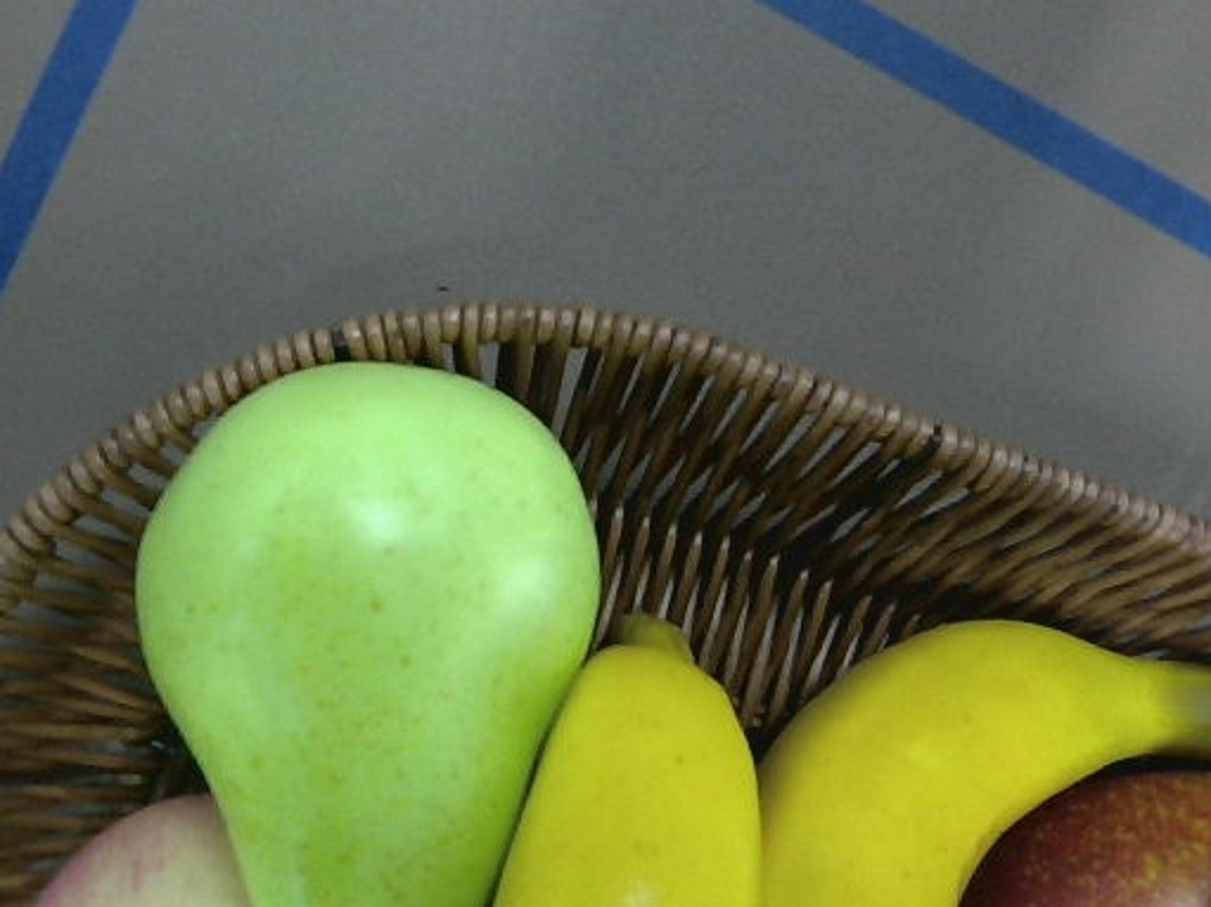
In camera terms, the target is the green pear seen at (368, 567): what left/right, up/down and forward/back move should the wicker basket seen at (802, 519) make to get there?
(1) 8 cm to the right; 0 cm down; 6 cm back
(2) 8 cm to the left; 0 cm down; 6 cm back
(2)
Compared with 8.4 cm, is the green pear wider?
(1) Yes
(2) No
(2)
